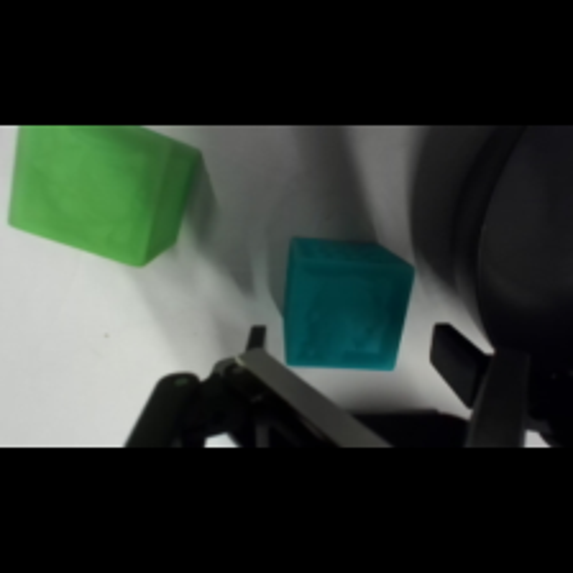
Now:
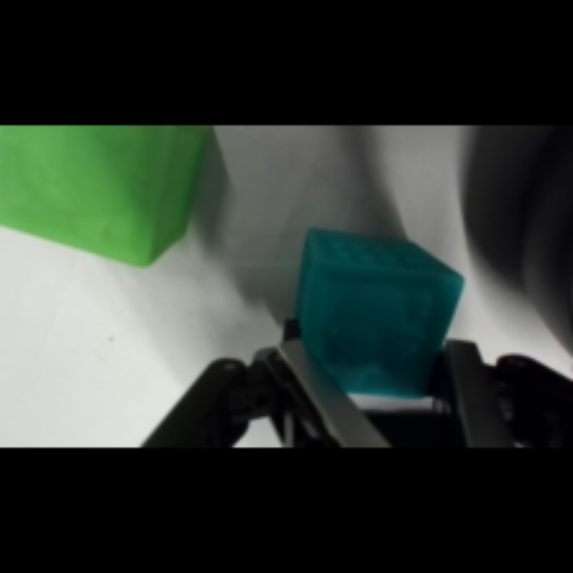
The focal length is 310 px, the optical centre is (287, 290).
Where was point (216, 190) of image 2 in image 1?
[204, 202]
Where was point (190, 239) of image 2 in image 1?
[181, 244]
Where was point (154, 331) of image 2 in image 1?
[147, 327]
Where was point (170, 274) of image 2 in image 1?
[162, 276]
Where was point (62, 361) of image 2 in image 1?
[62, 356]
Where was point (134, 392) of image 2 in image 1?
[127, 385]
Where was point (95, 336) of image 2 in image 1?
[93, 332]
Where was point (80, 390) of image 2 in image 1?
[77, 382]
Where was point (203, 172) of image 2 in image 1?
[193, 187]
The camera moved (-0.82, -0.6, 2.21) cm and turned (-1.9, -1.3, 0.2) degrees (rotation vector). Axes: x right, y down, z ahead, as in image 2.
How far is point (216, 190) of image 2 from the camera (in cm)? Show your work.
Same point in image 1: (204, 202)
Lens distortion: small
Without the rotation = (204, 202) rotated by (1.9, 1.3, -0.2) degrees = (210, 192)
Shift in x = 210 - 216 = -6 px, too small to triangulate
Depth ≈ 15.2 cm
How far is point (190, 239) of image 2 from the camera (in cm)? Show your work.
Same point in image 1: (181, 244)
Lens distortion: small
Without the rotation = (181, 244) rotated by (1.9, 1.3, -0.2) degrees = (188, 234)
Shift in y = 234 - 239 = -5 px, too small to triangulate
Depth ≈ 16.0 cm
